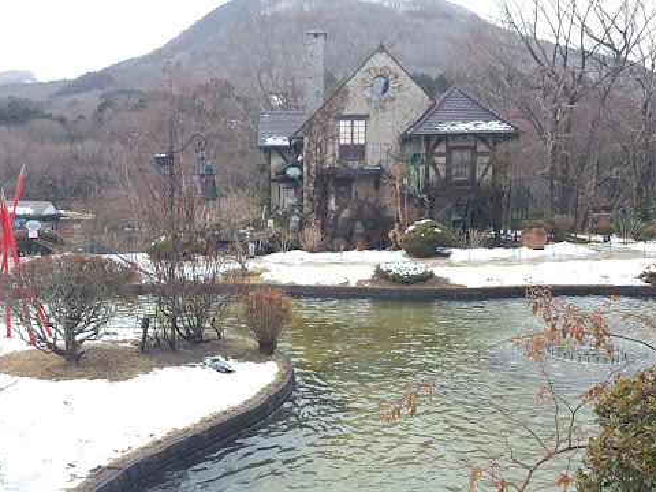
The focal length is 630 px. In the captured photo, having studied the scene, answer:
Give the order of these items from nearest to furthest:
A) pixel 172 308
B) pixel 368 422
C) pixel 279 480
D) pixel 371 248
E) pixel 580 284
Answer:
pixel 279 480 → pixel 368 422 → pixel 172 308 → pixel 580 284 → pixel 371 248

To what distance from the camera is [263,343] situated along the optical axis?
31.0 feet

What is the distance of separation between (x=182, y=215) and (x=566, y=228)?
20756mm

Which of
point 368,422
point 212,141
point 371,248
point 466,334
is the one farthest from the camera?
point 212,141

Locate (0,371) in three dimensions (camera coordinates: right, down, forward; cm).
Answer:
(-406, 155, 761)

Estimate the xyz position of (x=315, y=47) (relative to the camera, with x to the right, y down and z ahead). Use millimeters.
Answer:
(-615, -9233, 29262)

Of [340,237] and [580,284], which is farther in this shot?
[340,237]

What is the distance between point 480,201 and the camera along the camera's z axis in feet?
82.9

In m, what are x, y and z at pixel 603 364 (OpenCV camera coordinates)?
(4.17, 1.79, 9.81)

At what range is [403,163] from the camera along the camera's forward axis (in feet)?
86.6

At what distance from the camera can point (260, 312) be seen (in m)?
9.36

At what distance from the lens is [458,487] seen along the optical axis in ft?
19.1

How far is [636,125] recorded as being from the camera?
35.3 metres

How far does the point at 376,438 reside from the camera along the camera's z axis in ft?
22.6

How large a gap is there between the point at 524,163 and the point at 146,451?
28.2 m

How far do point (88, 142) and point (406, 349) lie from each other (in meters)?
41.9

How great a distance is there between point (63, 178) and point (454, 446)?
139 ft

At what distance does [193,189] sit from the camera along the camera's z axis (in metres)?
10.3

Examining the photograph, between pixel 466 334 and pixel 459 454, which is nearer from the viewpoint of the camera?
pixel 459 454

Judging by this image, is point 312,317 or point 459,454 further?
point 312,317

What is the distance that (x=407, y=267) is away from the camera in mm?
17670

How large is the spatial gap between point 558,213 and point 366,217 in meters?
10.8

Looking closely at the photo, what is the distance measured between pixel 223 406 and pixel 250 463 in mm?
1086
